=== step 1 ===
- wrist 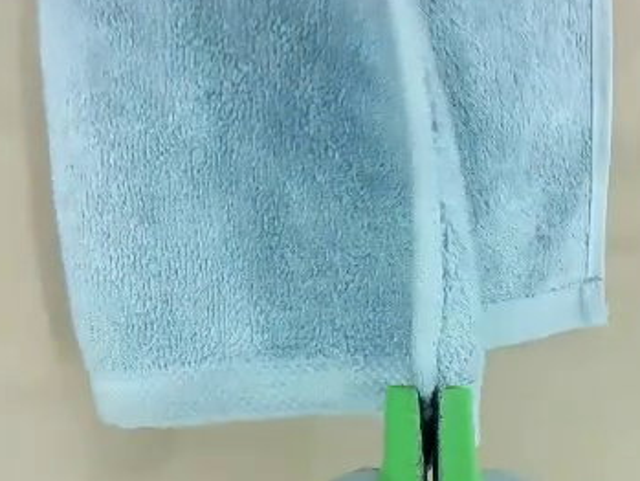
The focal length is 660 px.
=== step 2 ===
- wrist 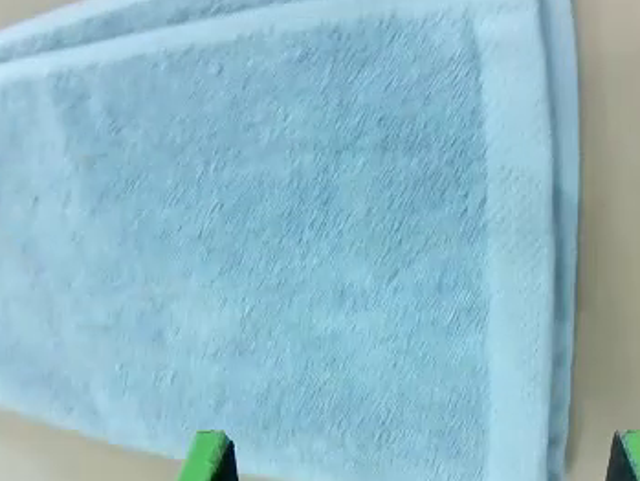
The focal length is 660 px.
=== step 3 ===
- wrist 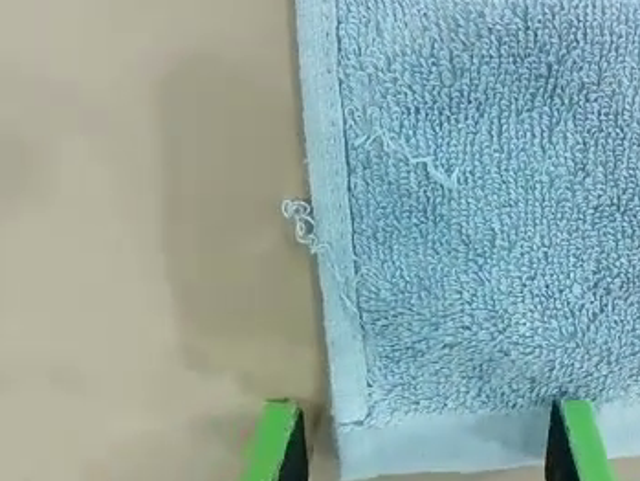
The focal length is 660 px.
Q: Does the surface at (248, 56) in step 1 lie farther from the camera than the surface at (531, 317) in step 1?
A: nope
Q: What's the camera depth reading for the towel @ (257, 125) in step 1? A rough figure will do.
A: 19 cm
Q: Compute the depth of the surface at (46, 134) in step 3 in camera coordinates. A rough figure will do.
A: 13 cm
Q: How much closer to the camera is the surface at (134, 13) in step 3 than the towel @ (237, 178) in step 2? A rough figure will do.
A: 9 cm
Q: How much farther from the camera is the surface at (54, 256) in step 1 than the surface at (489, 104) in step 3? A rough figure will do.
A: 8 cm
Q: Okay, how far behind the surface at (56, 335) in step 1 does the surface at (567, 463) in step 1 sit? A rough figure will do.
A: 5 cm
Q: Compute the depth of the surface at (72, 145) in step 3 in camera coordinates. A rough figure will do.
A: 13 cm
